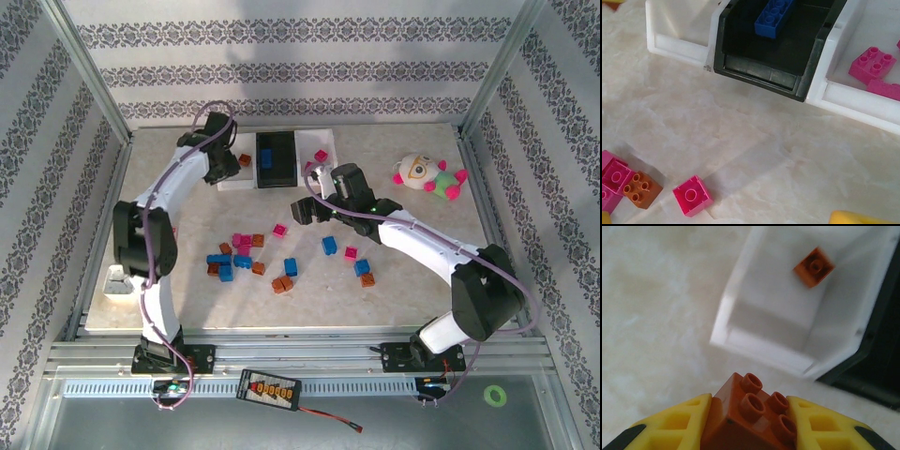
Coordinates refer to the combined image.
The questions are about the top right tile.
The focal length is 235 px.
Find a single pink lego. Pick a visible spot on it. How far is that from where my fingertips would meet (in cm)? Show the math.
Where the fingertips would meet: at (720, 223), depth ≈ 9.3 cm
Single pink lego: at (692, 195), depth ≈ 24.9 cm
Ahead = object depth - fingertip depth = 24.9 - 9.3 = 15.6 cm
Right of the fingertips ≈ -2.8 cm
Down from the fingertips ≈ 2.9 cm
Total distance = √(ahead² + right² + down²) = √(15.6² + (-2.8)² + 2.9²) = 16.1 cm
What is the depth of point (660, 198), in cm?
27.7
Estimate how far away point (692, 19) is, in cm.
38.9
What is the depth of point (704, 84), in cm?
33.3
